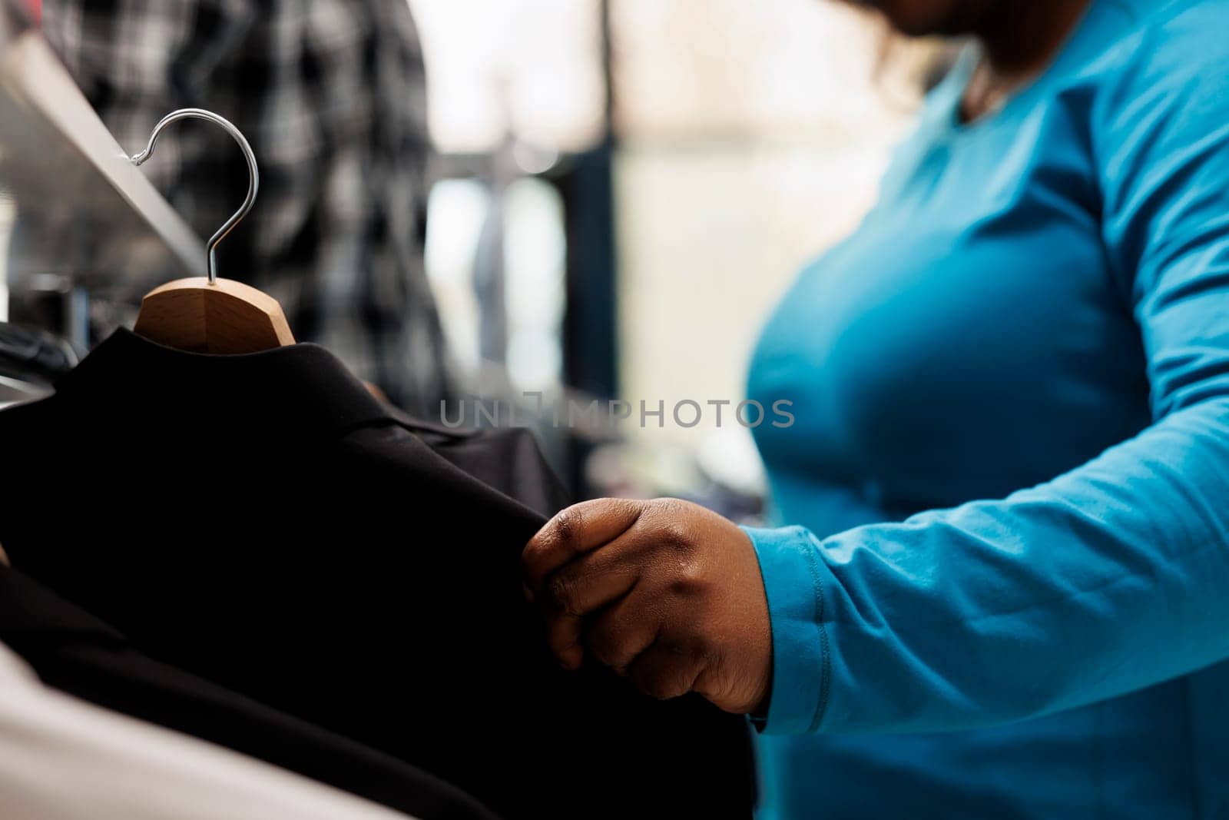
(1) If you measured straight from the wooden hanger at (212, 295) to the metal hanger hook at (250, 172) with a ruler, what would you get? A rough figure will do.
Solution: 53 mm
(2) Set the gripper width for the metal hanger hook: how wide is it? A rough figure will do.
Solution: 47 mm
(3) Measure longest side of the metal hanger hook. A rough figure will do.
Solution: 68 mm
